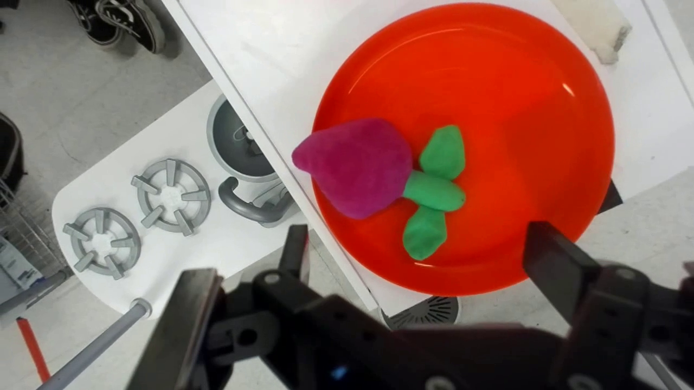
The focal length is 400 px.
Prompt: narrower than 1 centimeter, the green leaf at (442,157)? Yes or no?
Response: No

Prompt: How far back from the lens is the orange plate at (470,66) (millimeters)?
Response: 251 millimeters

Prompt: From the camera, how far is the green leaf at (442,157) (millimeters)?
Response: 256 millimeters

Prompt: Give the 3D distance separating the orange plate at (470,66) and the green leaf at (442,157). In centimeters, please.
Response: 6.0 centimeters

